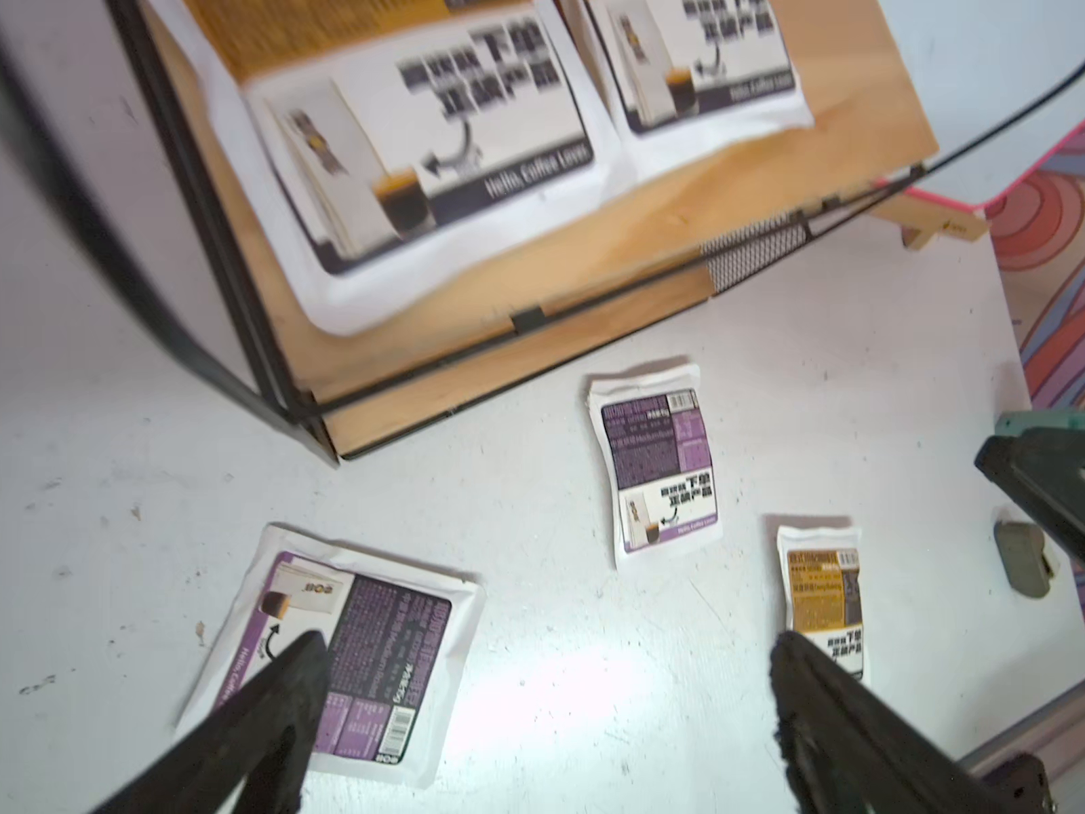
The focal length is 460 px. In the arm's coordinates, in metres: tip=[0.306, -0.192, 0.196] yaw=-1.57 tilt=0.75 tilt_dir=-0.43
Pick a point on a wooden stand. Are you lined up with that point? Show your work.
Wooden stand: pixel (392, 377)
Spot straight below the gripper: (431, 557)
Gap right in the picture: about -0.032 m
Gap up in the picture: about 0.060 m
Picture right, in the arm's axes = (cos(yaw), sin(yaw)) = (cos(-1.57), sin(-1.57)) = (0.001, -1.000)
Picture up, in the arm's axes = (-sin(yaw), cos(yaw)) = (1.000, 0.001)
Move = gap right * picture right + gap up * picture up = -0.032 * (0.001, -1.000) + 0.060 * (1.000, 0.001) = (0.060, 0.032) m
New position = tip + move = (0.306, -0.192) + (0.060, 0.032) = (0.366, -0.160) m
Length of the move = sqrt(0.060^2 + 0.032^2) = 0.068 m
Lined up (within 0.02 m)? 0.068 >= 0.02, so no
